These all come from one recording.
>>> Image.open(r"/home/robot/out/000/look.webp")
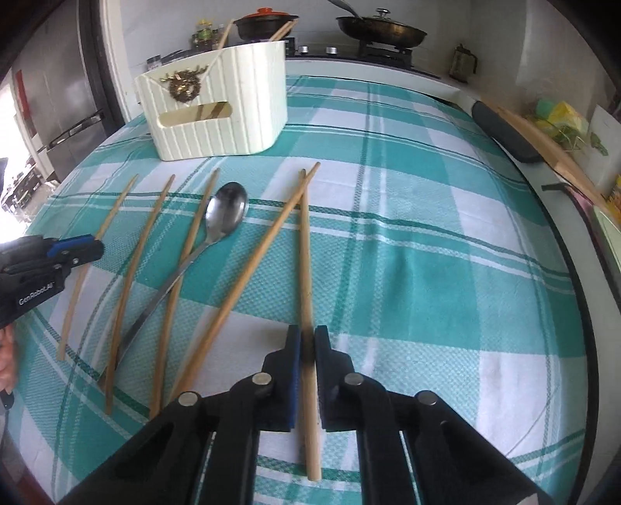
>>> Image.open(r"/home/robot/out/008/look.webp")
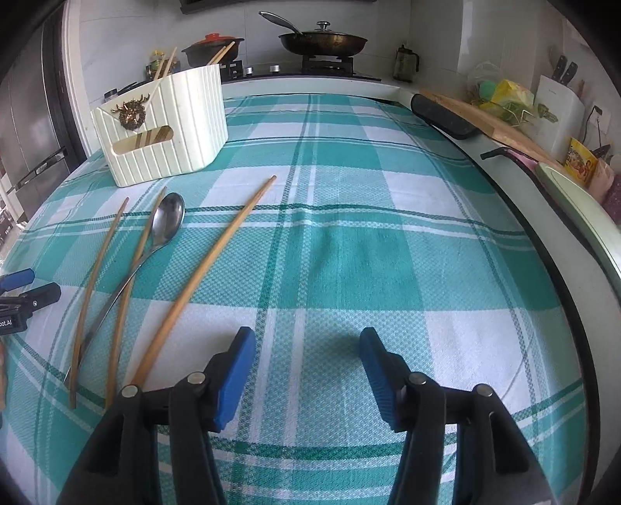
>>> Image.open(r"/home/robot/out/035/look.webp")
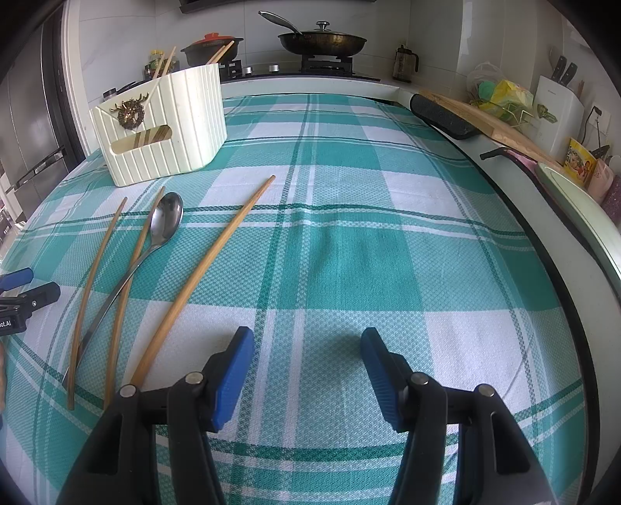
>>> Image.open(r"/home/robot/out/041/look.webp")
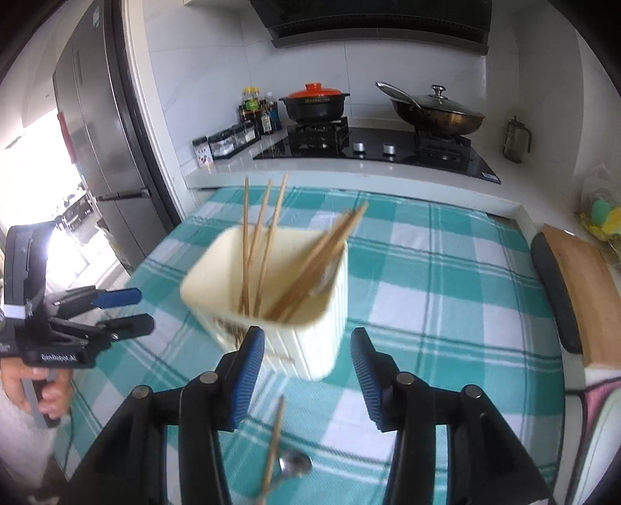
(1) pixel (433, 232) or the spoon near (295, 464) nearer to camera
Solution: the spoon near (295, 464)
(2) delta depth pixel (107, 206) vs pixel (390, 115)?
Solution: 16.9 cm
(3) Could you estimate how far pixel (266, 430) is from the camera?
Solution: 22.7 cm
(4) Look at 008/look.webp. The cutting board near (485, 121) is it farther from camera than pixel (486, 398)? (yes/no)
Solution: yes
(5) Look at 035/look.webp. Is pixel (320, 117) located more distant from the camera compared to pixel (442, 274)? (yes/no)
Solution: yes
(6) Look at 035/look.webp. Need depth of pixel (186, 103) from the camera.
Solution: 18.1 cm
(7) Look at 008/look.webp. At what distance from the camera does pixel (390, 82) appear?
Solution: 58.8 cm
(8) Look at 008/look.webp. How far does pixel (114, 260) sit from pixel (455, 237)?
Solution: 29.7 cm
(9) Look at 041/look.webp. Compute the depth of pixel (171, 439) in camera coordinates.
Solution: 21.4 cm
